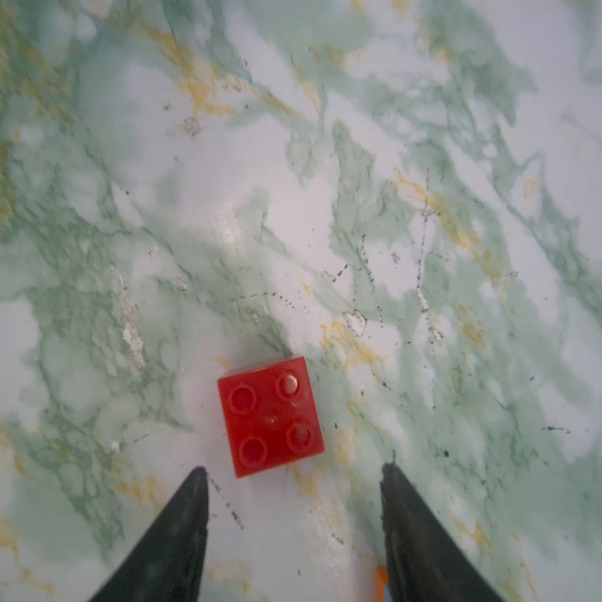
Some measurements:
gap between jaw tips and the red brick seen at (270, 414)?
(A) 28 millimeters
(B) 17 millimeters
(A)
